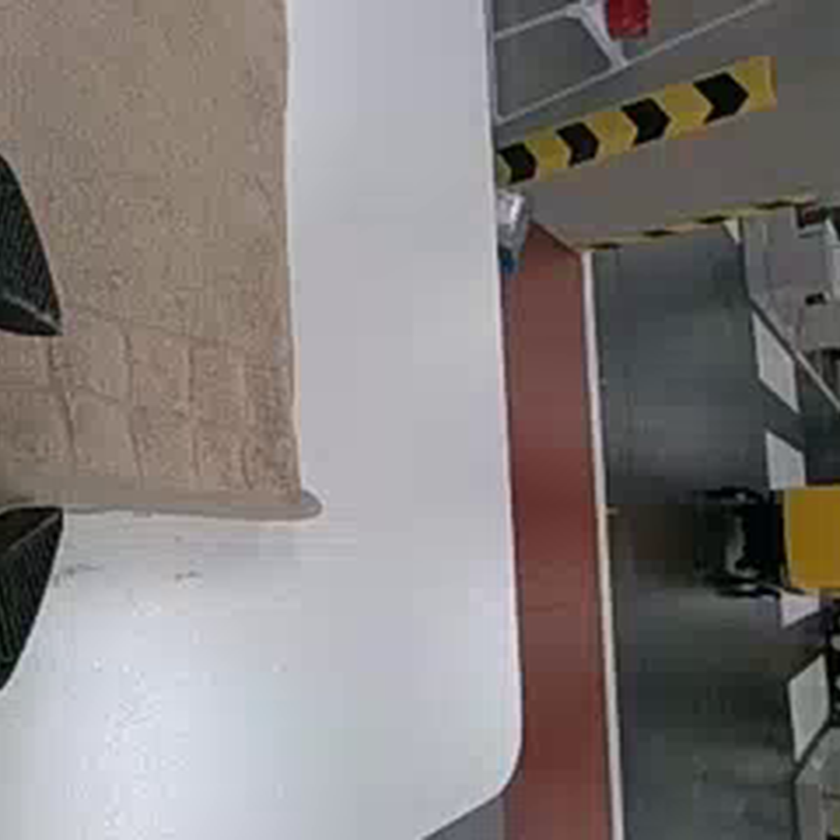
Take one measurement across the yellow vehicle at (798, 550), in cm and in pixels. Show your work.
Real size: about 51.9 cm
Edge pixels: (796, 493), (800, 591)
Size in pixels = sqrt((800 - 796)^2 + (591 - 493)^2) = 98 px
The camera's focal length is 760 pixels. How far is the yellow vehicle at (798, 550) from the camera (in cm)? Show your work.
Depth = focal length * real size / size in pixels = 760 * 51.9 / 98 = 402.5 cm
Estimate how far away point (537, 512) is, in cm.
249.5
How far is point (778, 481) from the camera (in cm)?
628.3
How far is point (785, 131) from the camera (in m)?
2.067
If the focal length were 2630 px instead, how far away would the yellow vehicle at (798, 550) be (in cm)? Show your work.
Depth = focal length * real size / size in pixels = 2630 * 51.9 / 98 = 1392.8 cm
